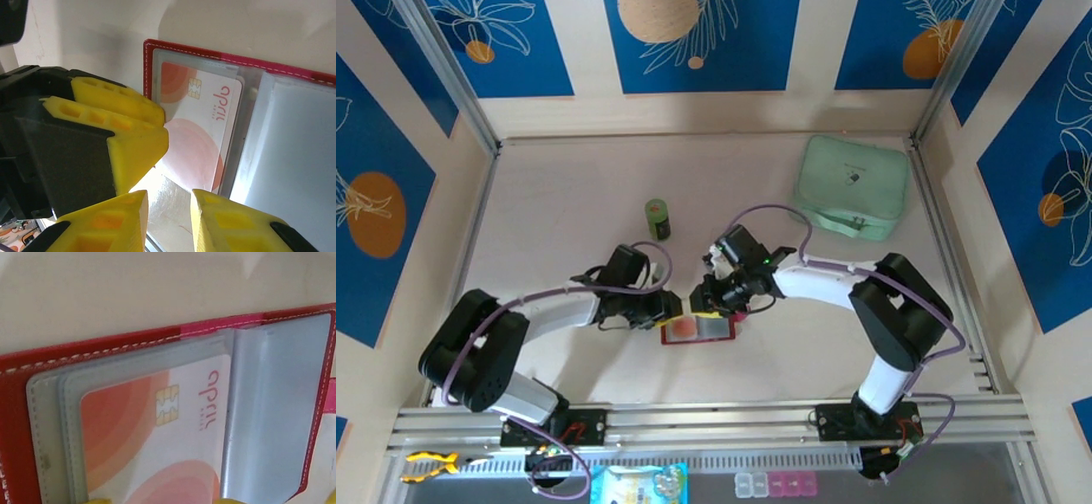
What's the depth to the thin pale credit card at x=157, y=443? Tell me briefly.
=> 10 centimeters from the camera.
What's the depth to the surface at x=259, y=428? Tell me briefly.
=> 14 centimeters from the camera.
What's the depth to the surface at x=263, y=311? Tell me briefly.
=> 13 centimeters from the camera.
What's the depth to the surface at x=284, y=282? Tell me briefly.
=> 13 centimeters from the camera.
